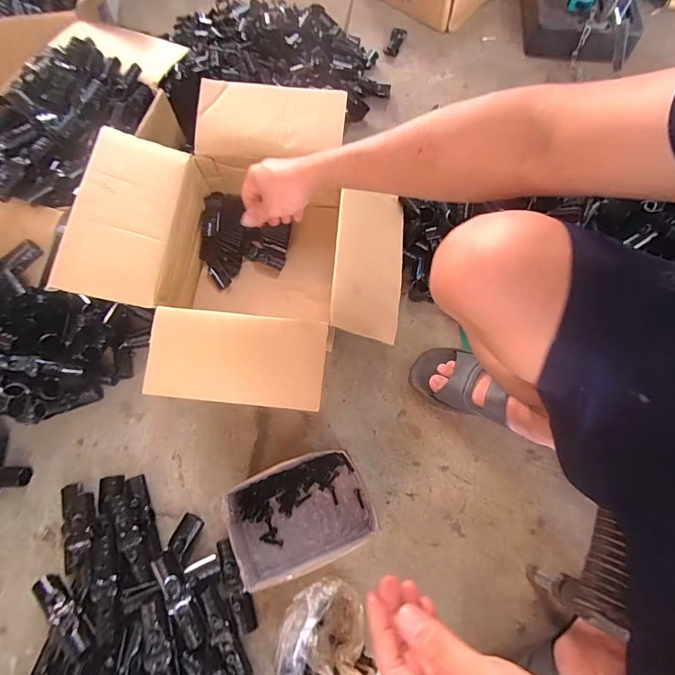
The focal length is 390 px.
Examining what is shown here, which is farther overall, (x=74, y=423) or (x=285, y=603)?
(x=74, y=423)

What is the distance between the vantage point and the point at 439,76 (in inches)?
37.04

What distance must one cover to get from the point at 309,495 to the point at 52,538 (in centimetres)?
42.0

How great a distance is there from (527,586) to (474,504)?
0.14 metres

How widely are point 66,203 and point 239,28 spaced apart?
1.890 ft

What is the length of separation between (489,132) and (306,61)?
73.9 cm

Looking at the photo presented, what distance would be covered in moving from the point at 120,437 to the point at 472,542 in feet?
2.02

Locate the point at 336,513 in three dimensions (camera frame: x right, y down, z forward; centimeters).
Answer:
(-0.1, 28.5, 63.5)

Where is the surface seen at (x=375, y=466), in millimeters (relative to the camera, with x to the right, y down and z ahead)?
(65, 218, 660)

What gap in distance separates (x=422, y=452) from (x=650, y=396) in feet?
1.26

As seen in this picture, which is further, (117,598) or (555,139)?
(117,598)

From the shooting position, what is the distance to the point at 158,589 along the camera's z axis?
21.71 inches

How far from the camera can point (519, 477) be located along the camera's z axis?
661mm

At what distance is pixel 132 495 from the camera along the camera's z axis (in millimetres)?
627

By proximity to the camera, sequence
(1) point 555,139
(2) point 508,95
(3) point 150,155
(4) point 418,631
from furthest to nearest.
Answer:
(3) point 150,155 → (2) point 508,95 → (1) point 555,139 → (4) point 418,631

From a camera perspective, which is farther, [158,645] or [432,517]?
[432,517]

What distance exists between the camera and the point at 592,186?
0.31m

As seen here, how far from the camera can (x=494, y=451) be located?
0.67m

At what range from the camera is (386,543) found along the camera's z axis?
62.5 cm

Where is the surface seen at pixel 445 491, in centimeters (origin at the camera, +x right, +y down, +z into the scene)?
(17.9, 25.5, 65.0)

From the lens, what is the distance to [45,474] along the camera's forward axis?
26.17 inches

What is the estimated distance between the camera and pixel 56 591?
574mm

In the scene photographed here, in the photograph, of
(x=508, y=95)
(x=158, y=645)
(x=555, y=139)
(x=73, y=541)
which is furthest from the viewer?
(x=73, y=541)
